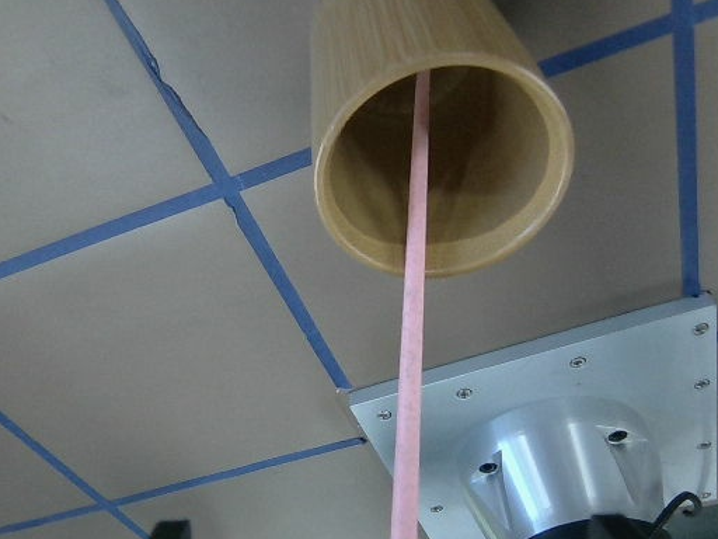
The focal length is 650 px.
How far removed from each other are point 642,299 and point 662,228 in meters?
0.058

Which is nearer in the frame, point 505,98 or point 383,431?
point 505,98

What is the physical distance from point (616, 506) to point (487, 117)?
0.289 metres

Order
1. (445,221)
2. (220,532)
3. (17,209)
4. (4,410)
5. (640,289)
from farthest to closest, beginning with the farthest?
(220,532), (4,410), (640,289), (17,209), (445,221)

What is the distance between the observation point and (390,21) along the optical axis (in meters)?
0.215

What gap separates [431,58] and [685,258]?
0.289 metres

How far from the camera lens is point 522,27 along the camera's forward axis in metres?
0.309

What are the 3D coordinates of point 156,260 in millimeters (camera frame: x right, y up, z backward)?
(-120, 5, -383)

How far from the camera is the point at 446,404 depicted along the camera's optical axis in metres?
0.473

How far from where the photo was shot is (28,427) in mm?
475

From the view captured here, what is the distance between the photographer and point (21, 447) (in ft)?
1.613

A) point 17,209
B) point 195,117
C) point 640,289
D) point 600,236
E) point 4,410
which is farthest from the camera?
point 4,410

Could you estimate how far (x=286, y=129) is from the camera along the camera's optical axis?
335mm

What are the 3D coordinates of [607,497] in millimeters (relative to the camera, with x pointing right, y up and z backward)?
(165, -151, -431)

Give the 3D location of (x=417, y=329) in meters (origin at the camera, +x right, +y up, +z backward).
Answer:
(0.019, -0.020, -0.214)

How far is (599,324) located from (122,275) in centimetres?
30.9

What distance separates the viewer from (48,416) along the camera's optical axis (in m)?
0.468

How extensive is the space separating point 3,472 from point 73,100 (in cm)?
34.6

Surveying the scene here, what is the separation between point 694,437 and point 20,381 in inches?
20.04

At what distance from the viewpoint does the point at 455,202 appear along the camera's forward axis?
0.257 metres

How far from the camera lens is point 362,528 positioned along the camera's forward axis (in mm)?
599

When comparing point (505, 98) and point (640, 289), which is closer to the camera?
point (505, 98)

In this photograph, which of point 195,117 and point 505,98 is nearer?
point 505,98
